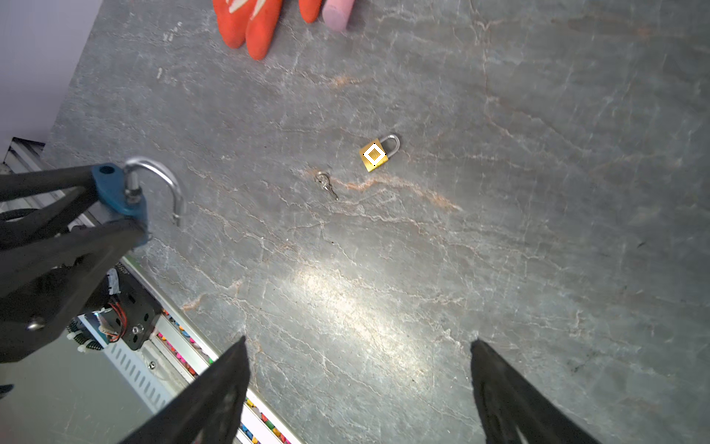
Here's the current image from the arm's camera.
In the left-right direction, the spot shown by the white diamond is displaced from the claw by 19 mm to the right.
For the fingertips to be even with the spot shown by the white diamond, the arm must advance 194 mm.
